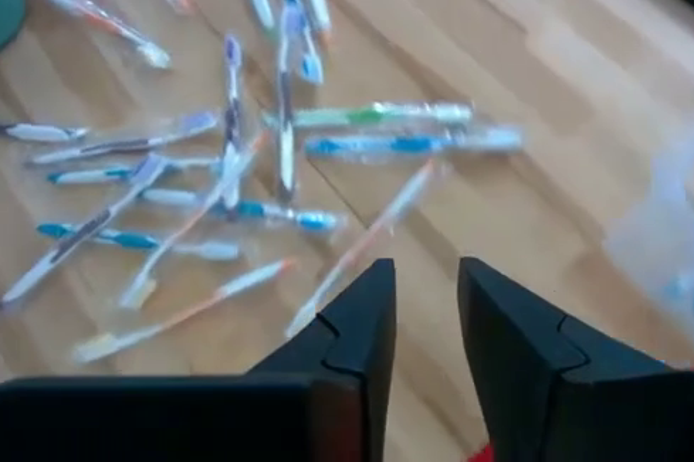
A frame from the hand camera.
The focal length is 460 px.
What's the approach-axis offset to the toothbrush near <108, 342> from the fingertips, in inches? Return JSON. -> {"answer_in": 8.2}
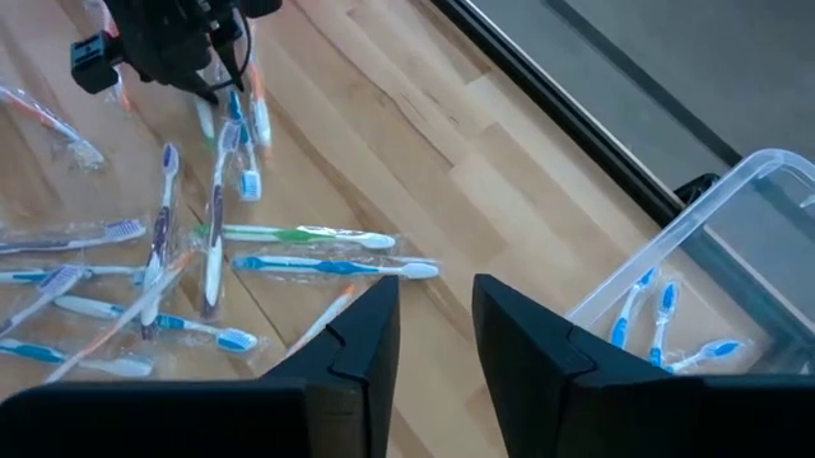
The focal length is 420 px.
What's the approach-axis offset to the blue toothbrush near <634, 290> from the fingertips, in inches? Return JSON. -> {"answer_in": 9.7}
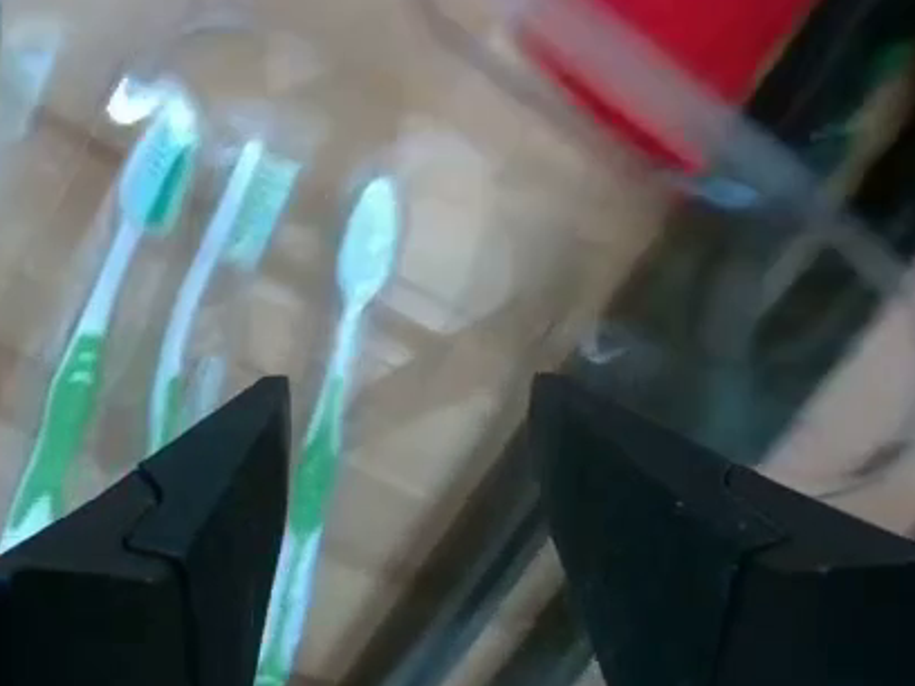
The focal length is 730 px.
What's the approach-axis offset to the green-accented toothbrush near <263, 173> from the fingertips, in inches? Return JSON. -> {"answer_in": 4.0}
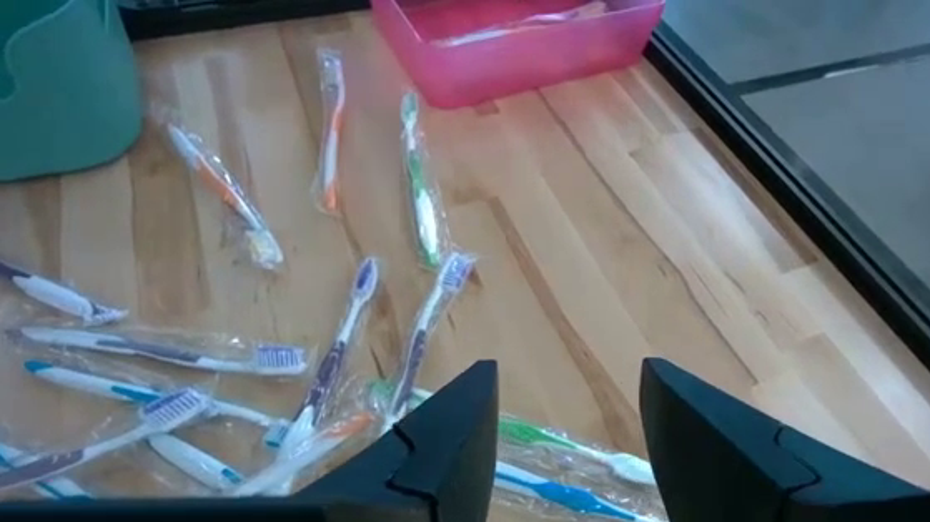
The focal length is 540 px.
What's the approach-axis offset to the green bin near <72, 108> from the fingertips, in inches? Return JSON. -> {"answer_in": 11.5}
